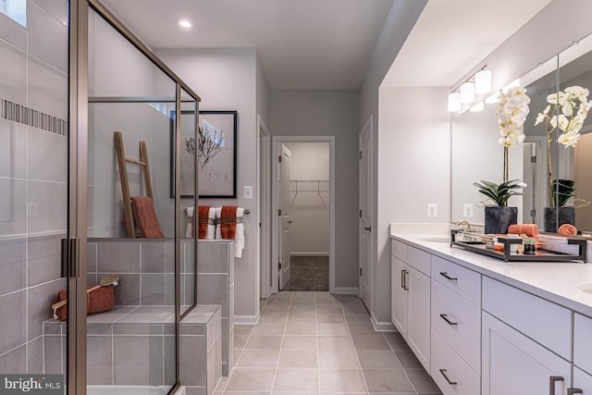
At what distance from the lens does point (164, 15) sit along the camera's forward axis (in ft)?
8.44

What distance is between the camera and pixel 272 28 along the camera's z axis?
275 cm

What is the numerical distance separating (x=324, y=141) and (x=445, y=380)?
3.07 meters

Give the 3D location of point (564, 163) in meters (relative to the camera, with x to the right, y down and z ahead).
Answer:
(1.32, -0.17, 1.61)

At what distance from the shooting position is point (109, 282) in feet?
4.94

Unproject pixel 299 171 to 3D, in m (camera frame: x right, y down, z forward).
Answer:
(0.07, -0.58, 7.36)

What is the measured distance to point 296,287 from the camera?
14.8ft

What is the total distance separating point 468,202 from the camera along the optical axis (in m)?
2.59

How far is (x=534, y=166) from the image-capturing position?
184 centimetres

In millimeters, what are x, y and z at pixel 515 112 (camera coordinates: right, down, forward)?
(1277, -495, 1914)

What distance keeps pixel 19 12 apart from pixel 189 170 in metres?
1.20

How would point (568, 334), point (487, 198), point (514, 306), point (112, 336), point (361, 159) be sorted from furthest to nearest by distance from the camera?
point (361, 159), point (487, 198), point (112, 336), point (514, 306), point (568, 334)

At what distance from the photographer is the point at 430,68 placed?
8.33 feet

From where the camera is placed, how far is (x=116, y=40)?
4.67 feet

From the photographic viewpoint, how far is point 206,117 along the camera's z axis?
3.09 meters

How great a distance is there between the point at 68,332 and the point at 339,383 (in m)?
1.62

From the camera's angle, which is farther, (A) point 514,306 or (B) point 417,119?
(B) point 417,119

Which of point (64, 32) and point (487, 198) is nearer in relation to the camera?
point (64, 32)

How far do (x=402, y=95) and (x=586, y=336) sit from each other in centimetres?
246

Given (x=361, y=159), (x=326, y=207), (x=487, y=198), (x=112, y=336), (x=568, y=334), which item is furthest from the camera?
(x=326, y=207)

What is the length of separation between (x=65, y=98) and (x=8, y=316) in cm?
67

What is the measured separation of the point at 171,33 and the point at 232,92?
70cm

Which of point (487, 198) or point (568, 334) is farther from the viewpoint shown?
point (487, 198)
